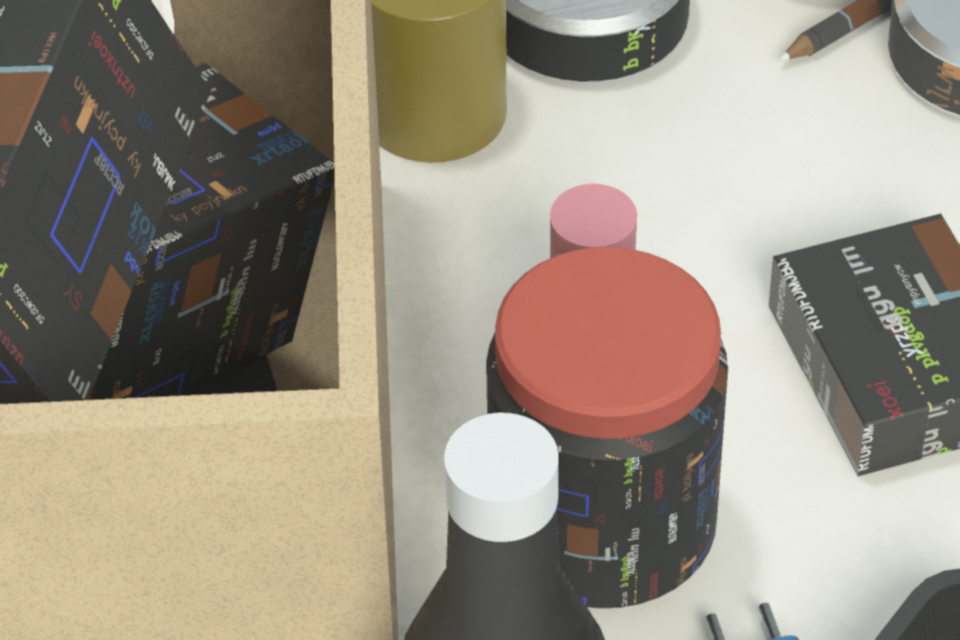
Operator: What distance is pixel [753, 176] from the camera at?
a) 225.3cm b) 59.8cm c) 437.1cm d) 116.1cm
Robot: d)
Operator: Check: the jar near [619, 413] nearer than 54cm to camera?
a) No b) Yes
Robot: a)
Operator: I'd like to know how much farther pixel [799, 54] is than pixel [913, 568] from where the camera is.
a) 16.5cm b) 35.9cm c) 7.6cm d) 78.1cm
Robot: a)
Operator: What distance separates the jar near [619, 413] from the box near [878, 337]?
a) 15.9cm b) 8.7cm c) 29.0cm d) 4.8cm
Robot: a)
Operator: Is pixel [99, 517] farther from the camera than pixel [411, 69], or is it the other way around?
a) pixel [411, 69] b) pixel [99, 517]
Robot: a)
